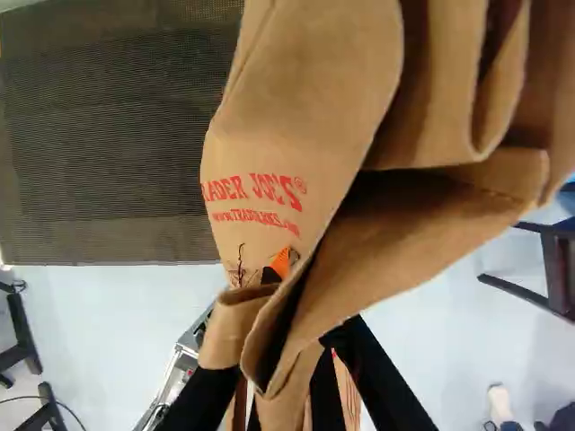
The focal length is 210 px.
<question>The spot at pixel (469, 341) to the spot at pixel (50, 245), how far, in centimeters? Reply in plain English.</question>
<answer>In the real scene, the spot at pixel (469, 341) and the spot at pixel (50, 245) are separated by 184.1 cm, point to point.</answer>
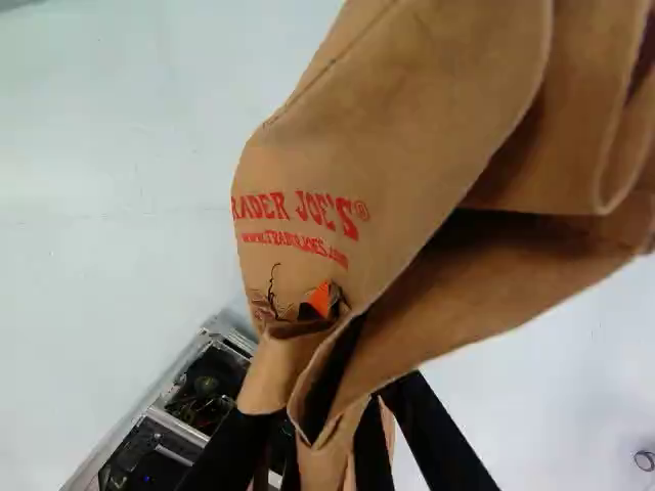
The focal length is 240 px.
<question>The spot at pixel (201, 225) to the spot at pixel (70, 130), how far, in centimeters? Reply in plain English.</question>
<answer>In the real scene, the spot at pixel (201, 225) and the spot at pixel (70, 130) are separated by 34.7 cm, point to point.</answer>
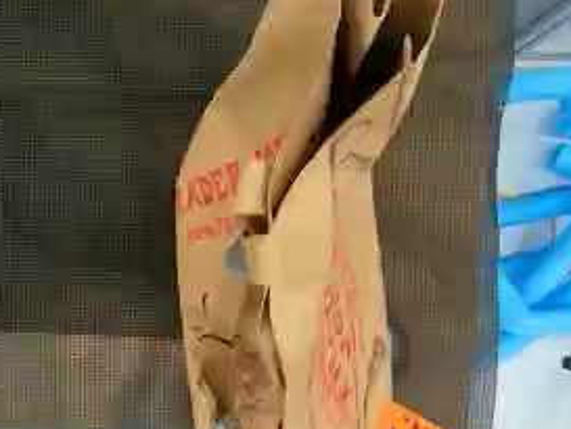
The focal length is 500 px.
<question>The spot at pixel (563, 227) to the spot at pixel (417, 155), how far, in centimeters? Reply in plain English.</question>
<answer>In the real scene, the spot at pixel (563, 227) and the spot at pixel (417, 155) are separated by 85.8 cm, point to point.</answer>
